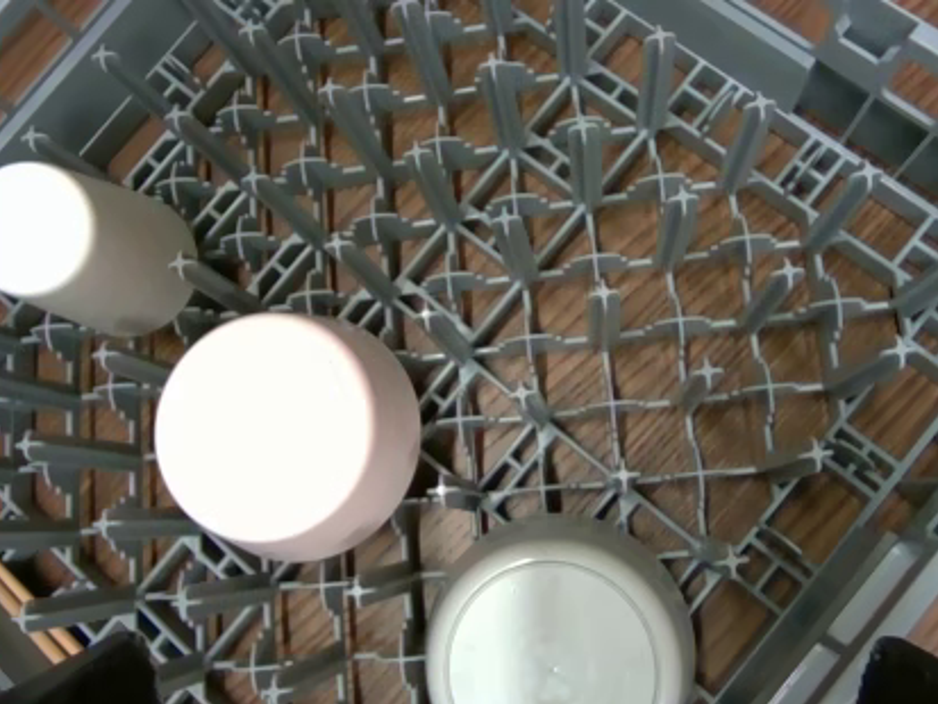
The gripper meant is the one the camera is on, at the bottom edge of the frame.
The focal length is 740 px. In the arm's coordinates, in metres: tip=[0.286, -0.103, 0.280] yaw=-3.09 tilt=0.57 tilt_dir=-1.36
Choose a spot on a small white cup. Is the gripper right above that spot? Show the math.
Small white cup: pixel (73, 241)
Going straight down, the gripper lands at: (556, 565)
Gap right in the picture ≈ -0.201 m
Gap up in the picture ≈ 0.130 m
Picture right, in the arm's axes = (cos(yaw), sin(yaw)) = (cos(-3.09), sin(-3.09)) = (-0.999, -0.052)
Picture up, in the arm's axes = (-sin(yaw), cos(yaw)) = (0.052, -0.999)
Move = gap right × picture right + gap up × picture up = -0.201 × (-0.999, -0.052) + 0.130 × (0.052, -0.999) = (0.208, -0.119) m
Target = tip + move = (0.286, -0.103) + (0.208, -0.119) = (0.494, -0.222) m
Length of the move = √(0.208² + (-0.119)²) = 0.240 m
Lined up (within 0.02 m)? 0.240 ≥ 0.02, so no
